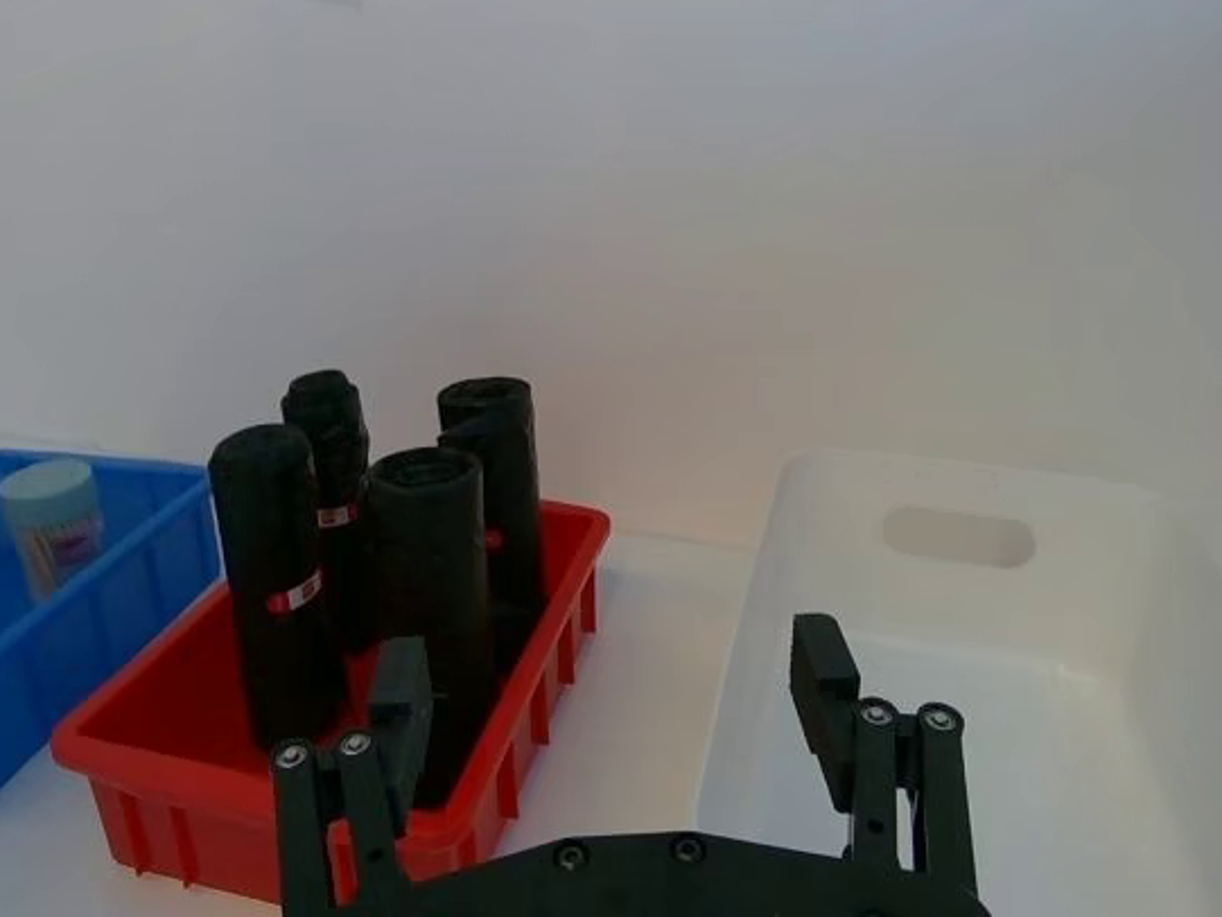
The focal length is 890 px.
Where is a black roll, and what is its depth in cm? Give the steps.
Pixel: (290, 662)
Edge pixels: (230, 592), (319, 578)
Size in the image = √((319 − 230)² + (592 − 578)²) = 90 px
Physical size ≈ 3.9 cm
Depth = focal length × physical size / size in the image = 890 × 3.9 / 90 = 38.6 cm
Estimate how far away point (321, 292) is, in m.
0.63
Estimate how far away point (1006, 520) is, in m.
0.46
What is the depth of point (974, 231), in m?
0.49
